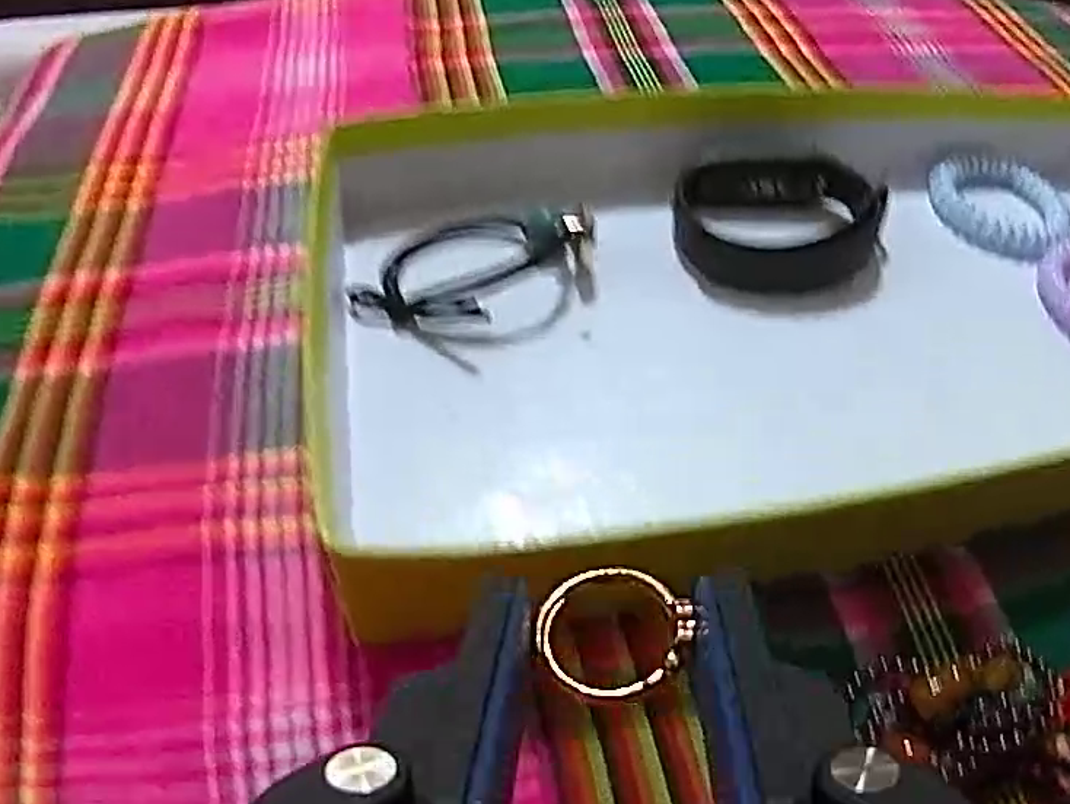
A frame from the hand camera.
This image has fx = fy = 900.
**Question:** Measured against the plaid cloth at (50, 584), does the black wristband sit left or right in the frame?
**Answer:** right

**Question:** In the image, to move the black wristband to the plaid cloth at (50, 584), is the direction down or up?
**Answer:** down

**Question:** Is the black wristband less wide than 11 cm? Return a boolean.
**Answer:** true

**Question:** To get the plaid cloth at (50, 584) over to the black wristband, would it have to move closer to the camera or farther from the camera?
**Answer:** farther

